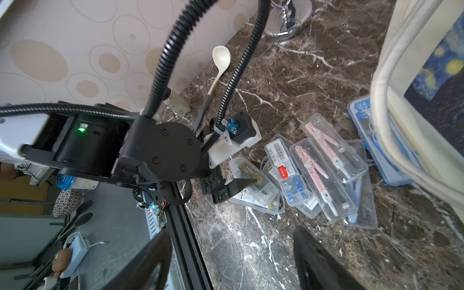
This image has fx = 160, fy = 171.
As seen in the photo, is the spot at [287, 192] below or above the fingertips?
above
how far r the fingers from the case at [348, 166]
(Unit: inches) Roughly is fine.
10
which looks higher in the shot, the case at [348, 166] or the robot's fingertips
the case at [348, 166]
